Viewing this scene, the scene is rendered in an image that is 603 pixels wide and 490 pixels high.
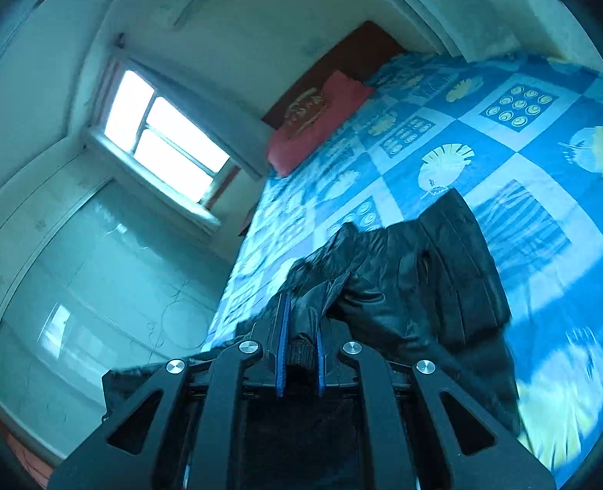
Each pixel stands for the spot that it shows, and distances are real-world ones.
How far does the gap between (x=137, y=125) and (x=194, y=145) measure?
72.7 centimetres

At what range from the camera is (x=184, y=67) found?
1.27m

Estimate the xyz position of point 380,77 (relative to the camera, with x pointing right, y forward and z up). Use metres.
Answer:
(0.470, 1.075, 0.992)

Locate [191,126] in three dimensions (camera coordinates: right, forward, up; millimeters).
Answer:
(-988, 1741, 1063)

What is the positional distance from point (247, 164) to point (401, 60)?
1.33m

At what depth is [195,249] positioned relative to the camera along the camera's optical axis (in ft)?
8.23

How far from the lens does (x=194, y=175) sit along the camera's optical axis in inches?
82.00

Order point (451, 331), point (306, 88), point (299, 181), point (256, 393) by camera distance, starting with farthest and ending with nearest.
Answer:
point (306, 88) → point (299, 181) → point (451, 331) → point (256, 393)

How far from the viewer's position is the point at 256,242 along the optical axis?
1.03 metres

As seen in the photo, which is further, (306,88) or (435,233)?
(306,88)

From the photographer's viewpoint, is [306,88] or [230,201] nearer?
[306,88]

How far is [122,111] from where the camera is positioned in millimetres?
1550

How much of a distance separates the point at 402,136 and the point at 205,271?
2.41 m

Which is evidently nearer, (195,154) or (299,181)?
(299,181)

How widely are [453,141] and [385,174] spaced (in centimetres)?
19.1

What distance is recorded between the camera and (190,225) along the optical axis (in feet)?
7.56

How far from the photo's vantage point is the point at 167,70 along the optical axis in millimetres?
1239

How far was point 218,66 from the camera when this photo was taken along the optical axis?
1.30m

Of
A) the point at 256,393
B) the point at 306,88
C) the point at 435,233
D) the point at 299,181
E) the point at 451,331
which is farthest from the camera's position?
the point at 306,88

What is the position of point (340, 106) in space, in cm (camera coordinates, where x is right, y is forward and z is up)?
(21.5, 111.2, 75.4)

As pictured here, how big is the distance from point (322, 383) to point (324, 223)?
1.895 ft

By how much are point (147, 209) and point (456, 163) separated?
2748mm

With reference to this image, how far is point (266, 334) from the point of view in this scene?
0.278 feet
